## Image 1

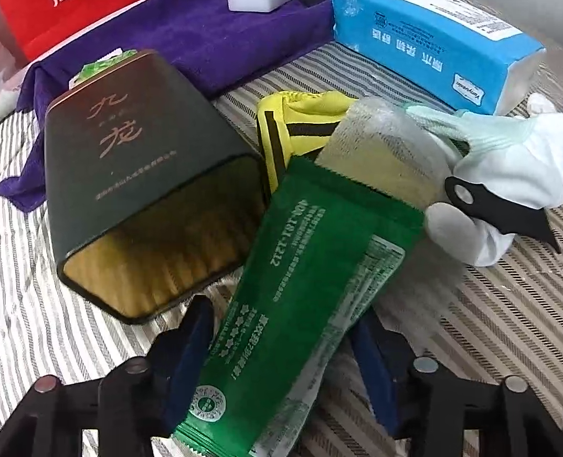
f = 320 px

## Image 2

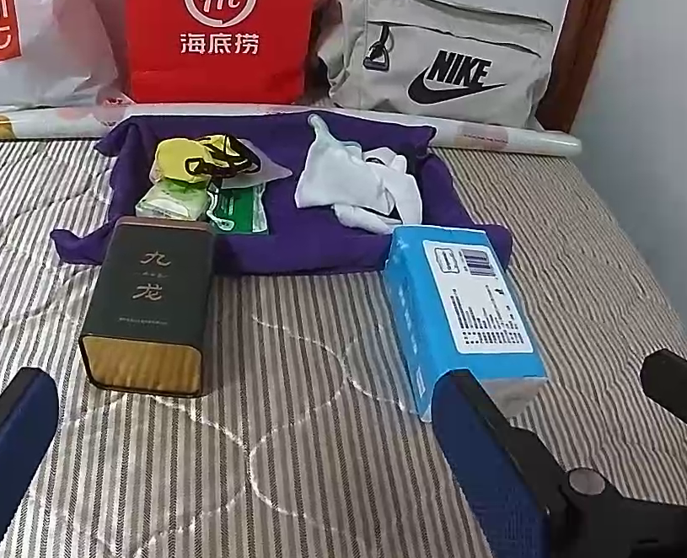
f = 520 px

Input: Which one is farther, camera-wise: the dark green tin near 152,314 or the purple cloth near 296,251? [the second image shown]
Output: The purple cloth sits farther back.
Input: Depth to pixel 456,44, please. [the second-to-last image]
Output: Depth: 152 mm.
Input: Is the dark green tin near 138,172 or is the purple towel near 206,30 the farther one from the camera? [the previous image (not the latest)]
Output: I'd go with the purple towel.
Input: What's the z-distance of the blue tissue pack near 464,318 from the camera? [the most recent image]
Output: Looks like 367 mm.
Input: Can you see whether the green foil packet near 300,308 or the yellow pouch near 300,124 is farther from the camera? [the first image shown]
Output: I think the yellow pouch.
